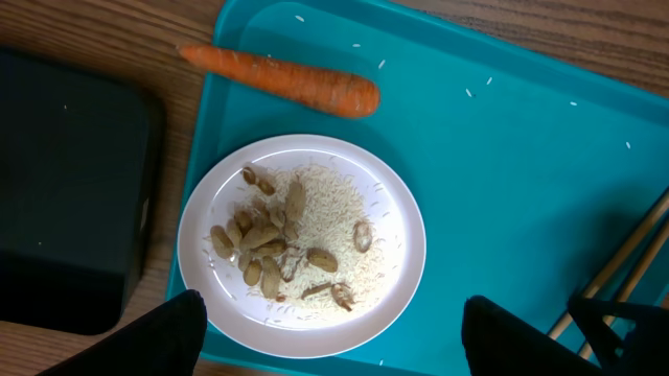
Query: Where in the image can you see an orange carrot? It may not be in the frame, in which case answer "unknown".
Result: <283, 81>
